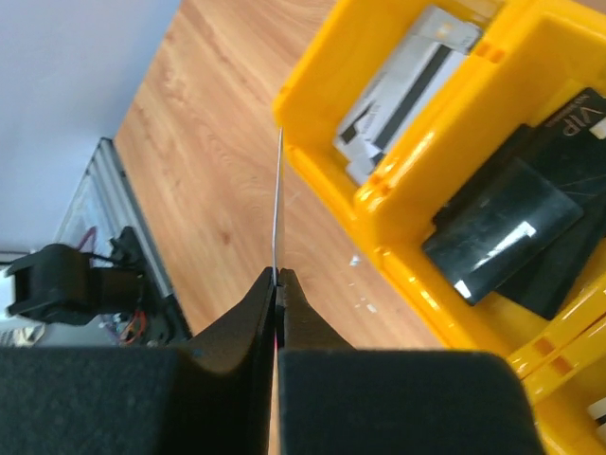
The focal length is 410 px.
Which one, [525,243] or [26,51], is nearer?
[525,243]

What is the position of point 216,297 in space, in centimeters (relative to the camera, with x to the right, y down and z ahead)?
(-9.7, 7.8, 45.5)

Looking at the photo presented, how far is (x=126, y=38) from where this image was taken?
610mm

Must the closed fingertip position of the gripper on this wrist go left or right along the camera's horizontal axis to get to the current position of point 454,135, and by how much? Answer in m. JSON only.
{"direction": "right", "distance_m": 0.092}

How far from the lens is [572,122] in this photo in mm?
237

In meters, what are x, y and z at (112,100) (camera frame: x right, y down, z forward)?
(-0.318, -0.212, 0.668)

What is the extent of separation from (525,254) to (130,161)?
57.2 cm

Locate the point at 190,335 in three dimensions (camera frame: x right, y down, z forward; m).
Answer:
(-0.136, 0.130, 0.491)

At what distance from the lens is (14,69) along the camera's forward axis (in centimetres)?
56.8

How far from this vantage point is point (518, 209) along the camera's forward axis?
0.820ft

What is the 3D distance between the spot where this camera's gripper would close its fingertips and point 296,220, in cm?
24.0

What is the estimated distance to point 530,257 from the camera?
0.242m

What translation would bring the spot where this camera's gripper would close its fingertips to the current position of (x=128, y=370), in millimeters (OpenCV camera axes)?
(-6, -7, -117)

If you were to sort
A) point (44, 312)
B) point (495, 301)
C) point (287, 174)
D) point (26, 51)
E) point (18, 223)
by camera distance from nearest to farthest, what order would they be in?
point (495, 301), point (287, 174), point (44, 312), point (26, 51), point (18, 223)

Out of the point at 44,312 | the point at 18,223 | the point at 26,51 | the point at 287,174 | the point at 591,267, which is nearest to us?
the point at 591,267

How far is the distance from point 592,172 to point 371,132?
0.150 meters

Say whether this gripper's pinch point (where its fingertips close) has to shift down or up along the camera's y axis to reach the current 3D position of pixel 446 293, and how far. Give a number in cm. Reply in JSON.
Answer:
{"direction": "down", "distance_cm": 2.3}

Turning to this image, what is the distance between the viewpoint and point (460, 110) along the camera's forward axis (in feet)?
0.702

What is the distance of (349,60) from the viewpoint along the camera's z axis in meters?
0.308

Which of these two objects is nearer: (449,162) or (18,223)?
(449,162)

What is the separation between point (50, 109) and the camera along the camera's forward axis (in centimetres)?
63.2

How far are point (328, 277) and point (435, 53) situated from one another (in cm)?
19.5

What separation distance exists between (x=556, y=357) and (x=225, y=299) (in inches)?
13.11

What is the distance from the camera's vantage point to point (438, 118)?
22.2 centimetres

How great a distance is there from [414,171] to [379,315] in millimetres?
135

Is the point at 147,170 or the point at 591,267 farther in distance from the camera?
the point at 147,170

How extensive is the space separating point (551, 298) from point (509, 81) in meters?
0.123
